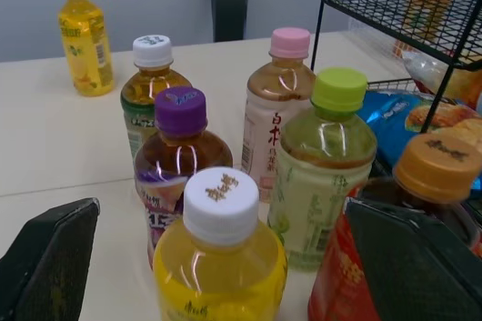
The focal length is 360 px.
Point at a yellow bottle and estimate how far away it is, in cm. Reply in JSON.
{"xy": [218, 302], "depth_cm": 14.9}
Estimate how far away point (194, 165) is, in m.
0.208
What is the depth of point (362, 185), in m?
0.191
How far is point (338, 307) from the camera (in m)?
0.201
